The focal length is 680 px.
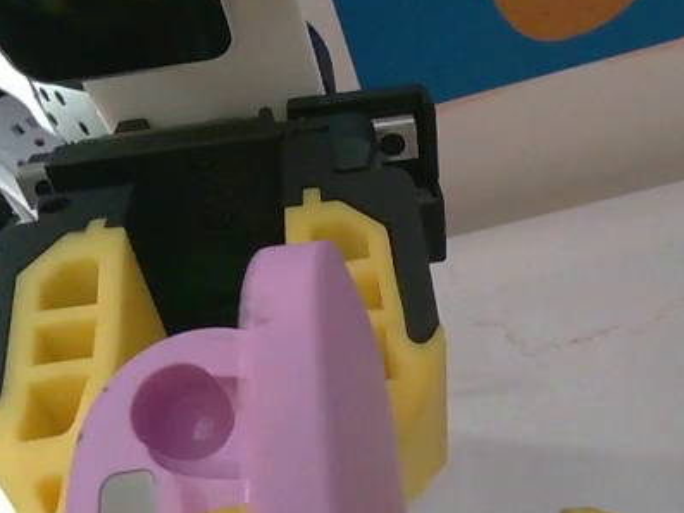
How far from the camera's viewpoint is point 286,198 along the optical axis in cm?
13.7

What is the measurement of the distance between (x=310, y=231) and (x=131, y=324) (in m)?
0.04

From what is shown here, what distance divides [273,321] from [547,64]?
670mm

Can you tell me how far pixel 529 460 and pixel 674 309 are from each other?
0.19 meters

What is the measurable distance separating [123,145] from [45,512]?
0.08 meters

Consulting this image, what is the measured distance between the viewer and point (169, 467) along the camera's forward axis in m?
0.10

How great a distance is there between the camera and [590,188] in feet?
2.47

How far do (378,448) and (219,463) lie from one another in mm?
32

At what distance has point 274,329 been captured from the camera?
2.87 inches

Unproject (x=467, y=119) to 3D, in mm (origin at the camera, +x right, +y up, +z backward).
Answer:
(133, 144, -712)

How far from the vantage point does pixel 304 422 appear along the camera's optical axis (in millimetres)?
67

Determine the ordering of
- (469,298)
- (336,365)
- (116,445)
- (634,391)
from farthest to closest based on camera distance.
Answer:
(469,298), (634,391), (116,445), (336,365)

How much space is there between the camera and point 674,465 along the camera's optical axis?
427 millimetres

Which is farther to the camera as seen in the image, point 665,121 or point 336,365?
point 665,121

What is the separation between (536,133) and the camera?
717mm

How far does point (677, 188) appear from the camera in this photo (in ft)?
2.21

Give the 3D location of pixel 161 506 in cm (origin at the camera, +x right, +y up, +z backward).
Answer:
(-2.6, -3.6, -9.7)

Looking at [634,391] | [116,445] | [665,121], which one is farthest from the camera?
[665,121]

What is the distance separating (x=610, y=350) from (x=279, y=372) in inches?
20.19

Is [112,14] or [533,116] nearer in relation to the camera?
[112,14]

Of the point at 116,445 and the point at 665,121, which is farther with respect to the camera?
the point at 665,121

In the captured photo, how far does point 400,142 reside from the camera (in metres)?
0.16

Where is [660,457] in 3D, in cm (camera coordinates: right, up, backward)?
(21.8, -13.7, -43.6)
